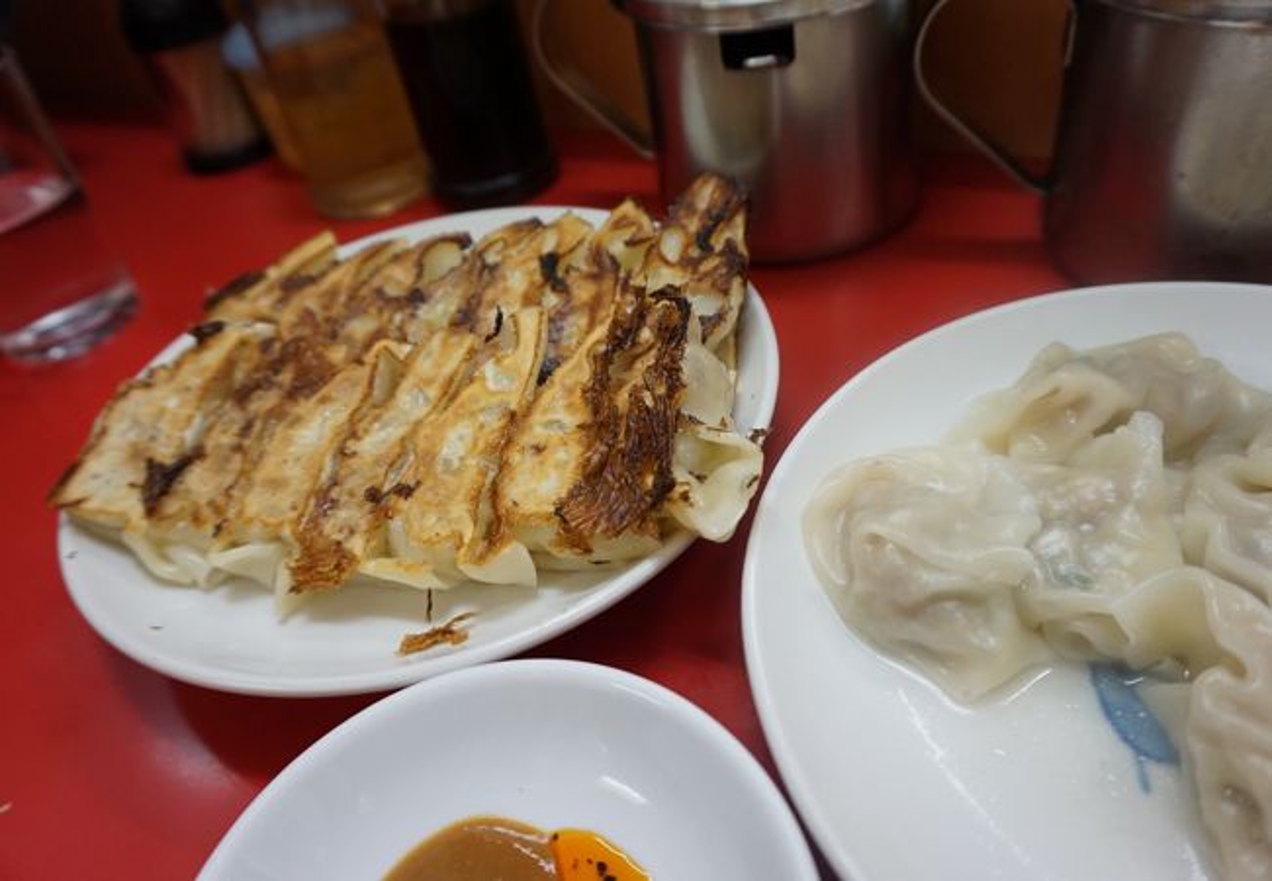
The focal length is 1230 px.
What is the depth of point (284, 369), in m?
0.430
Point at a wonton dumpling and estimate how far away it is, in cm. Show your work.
Pixel: (932, 562)
Edge pixels: (858, 463), (1014, 678)
Size in pixels = √((1014 - 858)² + (678 - 463)²) = 266 px
Actual size ≈ 7.1 cm
Distance from the camera = focal length × actual size / size in pixels = 1230 × 7.1 / 266 = 32.8 cm
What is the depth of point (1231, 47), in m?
0.345
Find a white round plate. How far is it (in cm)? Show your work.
Pixel: (368, 617)
Edge pixels: (134, 658), (768, 417)
Size in pixels = √((768 - 134)² + (658 - 417)²) = 678 px
Actual size ≈ 19.2 cm
Distance from the camera = focal length × actual size / size in pixels = 1230 × 19.2 / 678 = 34.8 cm
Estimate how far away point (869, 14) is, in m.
0.416
